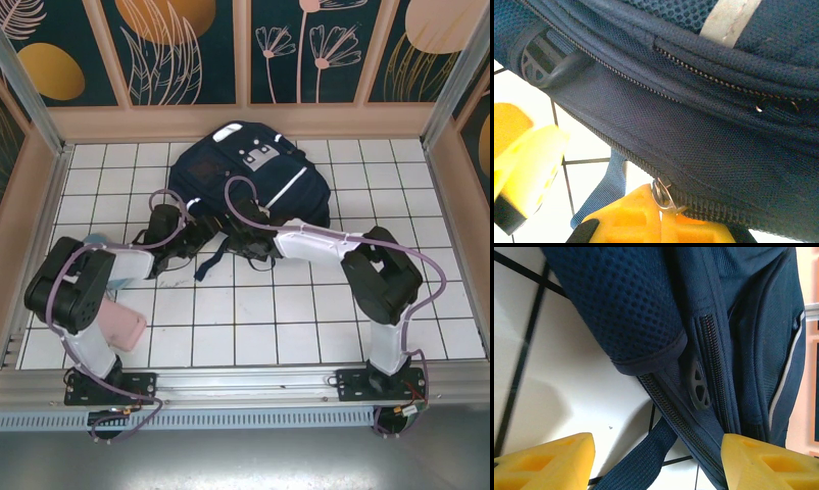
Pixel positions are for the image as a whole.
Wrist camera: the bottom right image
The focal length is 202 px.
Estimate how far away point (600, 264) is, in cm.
5.9
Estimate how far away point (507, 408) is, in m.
0.08
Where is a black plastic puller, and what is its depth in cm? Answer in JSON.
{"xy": [697, 384], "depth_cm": 10.1}
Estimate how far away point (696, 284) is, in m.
0.09
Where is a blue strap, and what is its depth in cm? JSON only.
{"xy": [641, 459], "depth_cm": 12.6}
